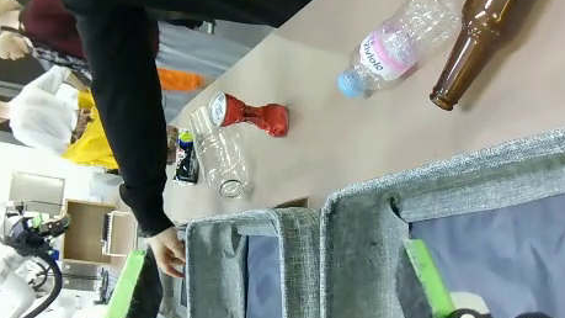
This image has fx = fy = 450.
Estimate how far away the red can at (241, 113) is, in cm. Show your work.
Physical size ≈ 12.9 cm
Endpoints: (207, 107), (288, 122)
Size in the image = √((288 - 207)² + (122 - 107)²) = 82 px
Distance = focal length × physical size / size in the image = 450 × 12.9 / 82 = 70.8 cm
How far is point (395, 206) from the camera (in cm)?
44.8
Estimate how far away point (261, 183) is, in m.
0.760
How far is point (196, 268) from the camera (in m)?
0.724
